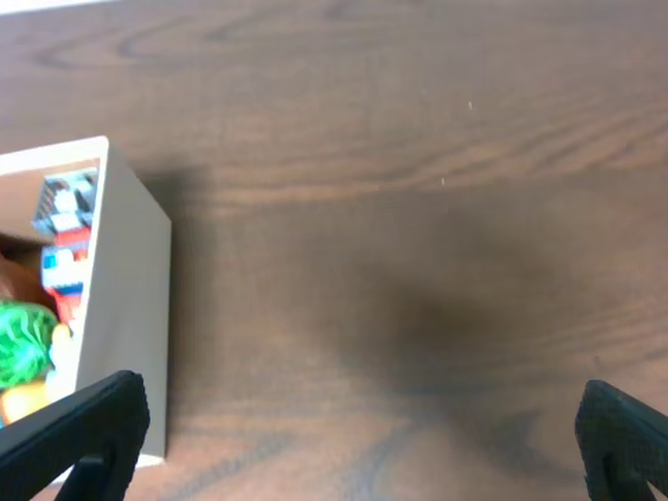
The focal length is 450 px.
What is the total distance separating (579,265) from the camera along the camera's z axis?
0.319 metres

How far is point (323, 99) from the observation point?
0.433 metres

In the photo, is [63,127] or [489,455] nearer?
[489,455]

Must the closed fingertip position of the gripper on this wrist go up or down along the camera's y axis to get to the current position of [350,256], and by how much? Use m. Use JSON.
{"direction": "up", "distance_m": 0.030}

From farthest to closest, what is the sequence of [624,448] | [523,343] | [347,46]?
[347,46], [523,343], [624,448]

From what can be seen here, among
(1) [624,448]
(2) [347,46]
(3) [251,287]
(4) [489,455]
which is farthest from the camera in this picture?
(2) [347,46]

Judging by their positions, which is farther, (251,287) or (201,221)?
(201,221)

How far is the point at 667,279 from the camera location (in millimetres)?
307

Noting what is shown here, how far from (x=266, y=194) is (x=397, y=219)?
0.112 m

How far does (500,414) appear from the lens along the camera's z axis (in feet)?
0.910

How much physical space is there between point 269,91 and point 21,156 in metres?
0.225

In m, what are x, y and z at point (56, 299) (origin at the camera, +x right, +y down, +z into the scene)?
(-0.187, 0.033, 0.312)

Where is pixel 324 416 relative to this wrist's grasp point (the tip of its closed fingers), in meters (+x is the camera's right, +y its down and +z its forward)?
(-0.010, 0.072, 0.194)

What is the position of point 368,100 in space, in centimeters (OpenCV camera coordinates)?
(3.3, -14.2, 42.5)

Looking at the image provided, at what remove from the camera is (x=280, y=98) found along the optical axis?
1.443ft

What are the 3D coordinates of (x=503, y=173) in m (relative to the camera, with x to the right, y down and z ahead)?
(0.140, -0.064, 0.367)

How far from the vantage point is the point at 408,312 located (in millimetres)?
317

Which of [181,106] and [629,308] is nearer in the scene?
[629,308]

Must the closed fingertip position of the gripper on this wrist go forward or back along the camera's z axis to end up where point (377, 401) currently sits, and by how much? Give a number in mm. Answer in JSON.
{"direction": "forward", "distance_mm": 195}

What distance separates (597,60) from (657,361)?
0.294 meters

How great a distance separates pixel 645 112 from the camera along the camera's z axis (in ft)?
1.254

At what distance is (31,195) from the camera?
31.7cm

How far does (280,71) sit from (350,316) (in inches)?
10.77

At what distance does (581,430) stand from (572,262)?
26.1cm

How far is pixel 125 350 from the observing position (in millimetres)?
261

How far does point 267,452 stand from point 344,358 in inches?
2.97

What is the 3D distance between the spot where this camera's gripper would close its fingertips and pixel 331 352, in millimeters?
218
